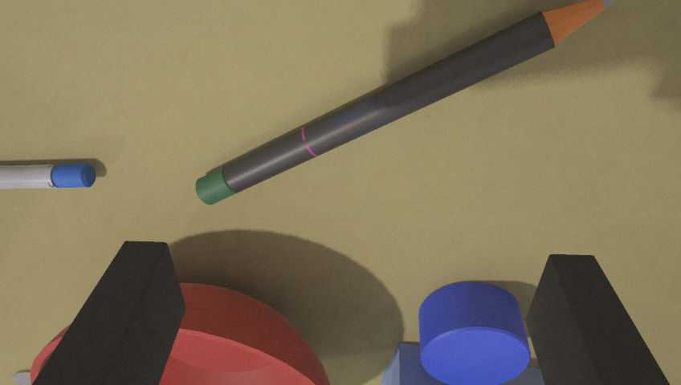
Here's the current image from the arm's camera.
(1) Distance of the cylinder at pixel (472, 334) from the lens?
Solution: Depth: 0.194 meters.
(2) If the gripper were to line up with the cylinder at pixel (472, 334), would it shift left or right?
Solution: The answer is right.
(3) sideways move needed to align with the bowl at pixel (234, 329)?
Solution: Something like 0.042 meters to the left.
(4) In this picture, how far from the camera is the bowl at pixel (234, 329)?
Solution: 0.176 meters.
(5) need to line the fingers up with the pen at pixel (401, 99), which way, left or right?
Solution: Right for the pen at pixel (401, 99).
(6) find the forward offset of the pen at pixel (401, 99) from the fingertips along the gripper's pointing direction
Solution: Around 0.069 meters to go.
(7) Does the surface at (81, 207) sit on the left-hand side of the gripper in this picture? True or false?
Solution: true
